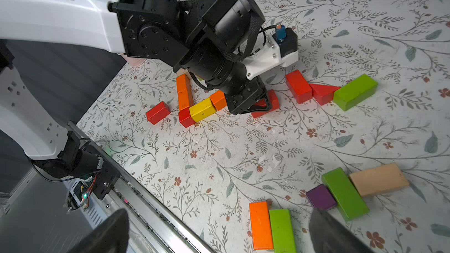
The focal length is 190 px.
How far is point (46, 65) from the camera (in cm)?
62.0
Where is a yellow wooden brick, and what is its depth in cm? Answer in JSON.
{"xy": [202, 109], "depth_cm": 44.3}
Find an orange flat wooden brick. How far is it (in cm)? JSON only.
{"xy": [261, 224], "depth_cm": 28.5}
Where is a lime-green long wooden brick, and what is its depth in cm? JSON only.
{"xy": [355, 92], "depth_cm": 32.6}
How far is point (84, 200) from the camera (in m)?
0.469
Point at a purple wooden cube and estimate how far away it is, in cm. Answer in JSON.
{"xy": [321, 197], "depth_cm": 27.4}
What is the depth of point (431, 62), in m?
0.329
